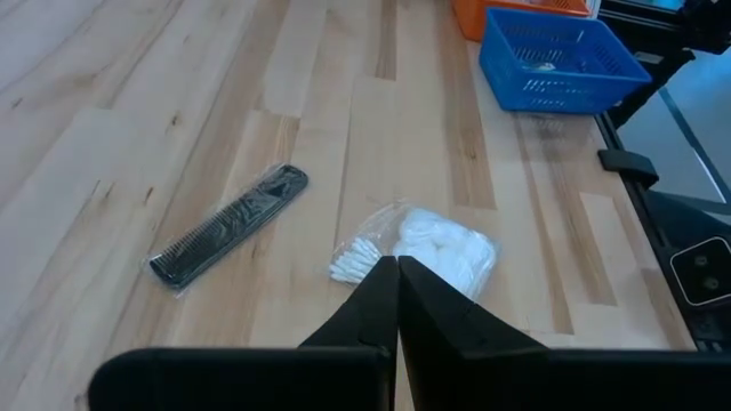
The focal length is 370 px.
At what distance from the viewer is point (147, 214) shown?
0.850 ft

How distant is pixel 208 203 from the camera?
272 millimetres

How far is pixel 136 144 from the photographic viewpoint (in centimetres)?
29.1

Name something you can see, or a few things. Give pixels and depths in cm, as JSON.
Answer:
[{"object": "wrapped black comb", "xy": [229, 224], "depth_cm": 26.3}, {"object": "white sachet", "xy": [440, 247], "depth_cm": 25.9}]

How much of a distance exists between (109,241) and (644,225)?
436 millimetres

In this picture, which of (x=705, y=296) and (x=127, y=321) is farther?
(x=705, y=296)

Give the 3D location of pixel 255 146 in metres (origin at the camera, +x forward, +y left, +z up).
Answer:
(0.311, 0.095, 0.053)

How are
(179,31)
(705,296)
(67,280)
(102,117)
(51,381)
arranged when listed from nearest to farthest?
(51,381)
(67,280)
(705,296)
(102,117)
(179,31)

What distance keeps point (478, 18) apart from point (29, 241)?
474 mm

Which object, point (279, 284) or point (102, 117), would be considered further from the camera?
point (102, 117)

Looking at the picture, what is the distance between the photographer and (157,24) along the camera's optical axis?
38.2 cm

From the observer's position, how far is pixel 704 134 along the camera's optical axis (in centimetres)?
215.8

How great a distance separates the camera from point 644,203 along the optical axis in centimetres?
35.4

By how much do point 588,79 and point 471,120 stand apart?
0.123 m

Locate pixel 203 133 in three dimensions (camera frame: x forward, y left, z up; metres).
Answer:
(0.309, 0.138, 0.064)

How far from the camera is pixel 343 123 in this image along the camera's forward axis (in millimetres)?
344

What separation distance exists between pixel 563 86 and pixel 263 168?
0.307m

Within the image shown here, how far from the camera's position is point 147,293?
0.228 metres
